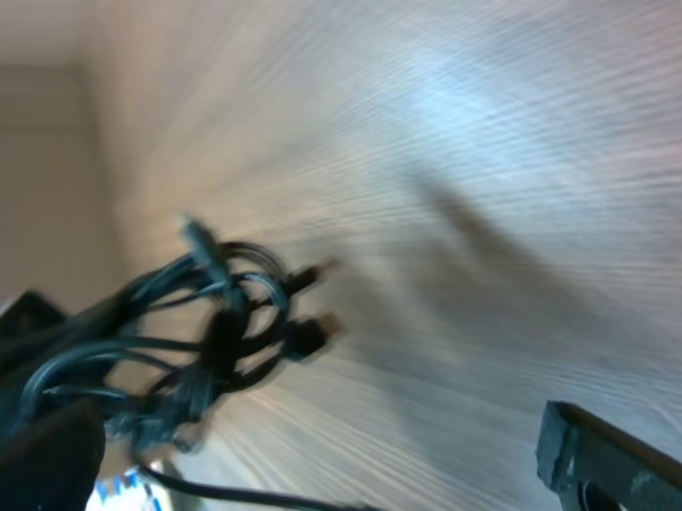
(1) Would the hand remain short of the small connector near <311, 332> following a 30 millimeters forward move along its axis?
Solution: Yes
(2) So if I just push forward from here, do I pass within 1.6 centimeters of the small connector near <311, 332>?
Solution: No
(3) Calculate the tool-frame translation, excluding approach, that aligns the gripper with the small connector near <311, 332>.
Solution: Left: 6 millimeters, down: 27 millimeters
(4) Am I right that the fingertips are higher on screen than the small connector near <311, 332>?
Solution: No
